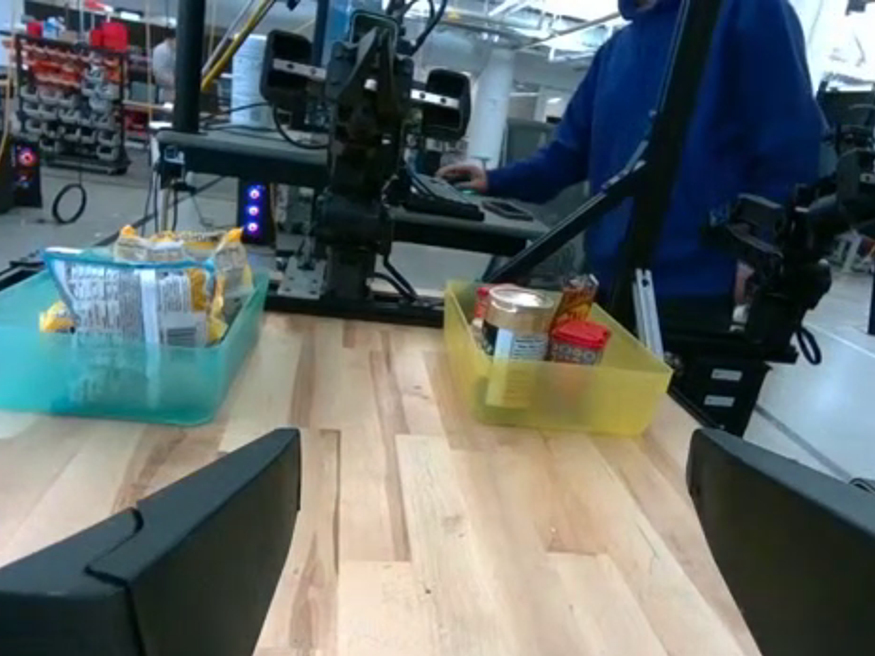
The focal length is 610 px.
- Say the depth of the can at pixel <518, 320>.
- 516 millimetres.
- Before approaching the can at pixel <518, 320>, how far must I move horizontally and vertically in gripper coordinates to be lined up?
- 50 millimetres right, 100 millimetres down.
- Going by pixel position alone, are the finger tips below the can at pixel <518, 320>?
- Yes.
